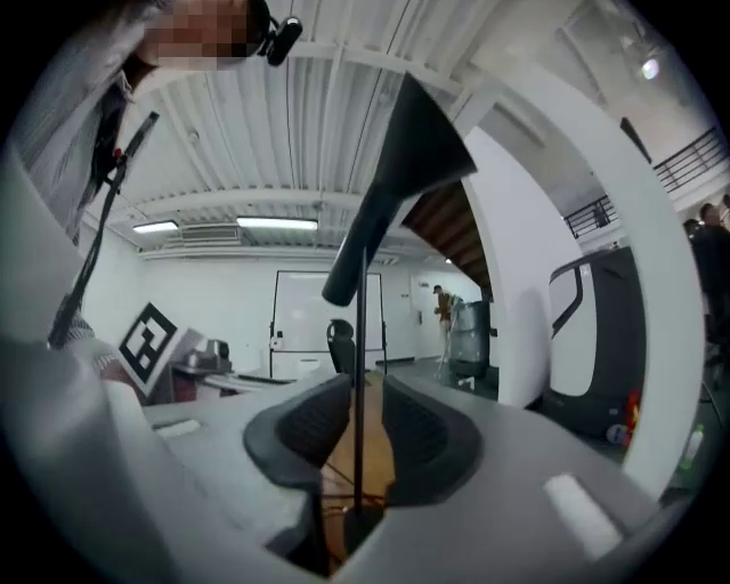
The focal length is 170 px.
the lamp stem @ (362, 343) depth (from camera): 7.5 inches.
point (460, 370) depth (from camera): 84.1 inches.
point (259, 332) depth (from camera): 119.6 inches.
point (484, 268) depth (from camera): 104.5 inches.
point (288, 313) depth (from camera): 69.0 inches.
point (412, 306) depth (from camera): 154.0 inches.
